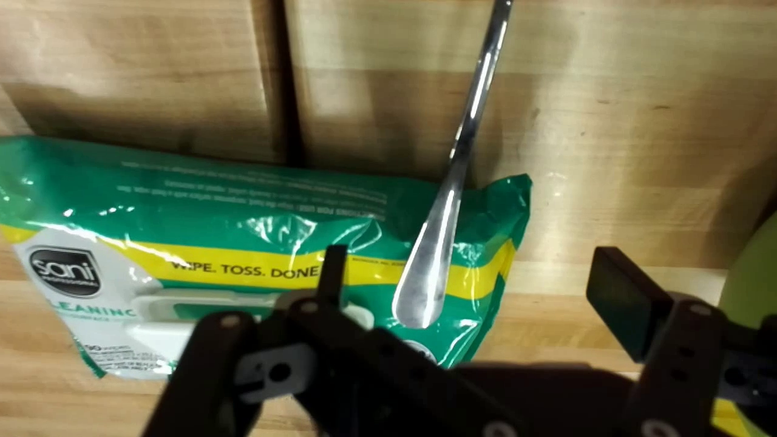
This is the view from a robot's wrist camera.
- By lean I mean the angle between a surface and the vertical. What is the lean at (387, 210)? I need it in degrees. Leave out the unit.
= 5
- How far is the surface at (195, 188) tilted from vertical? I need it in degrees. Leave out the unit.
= 32
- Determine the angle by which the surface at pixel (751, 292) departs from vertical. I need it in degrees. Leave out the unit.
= 16
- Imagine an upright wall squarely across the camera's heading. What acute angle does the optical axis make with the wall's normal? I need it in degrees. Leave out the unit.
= 50
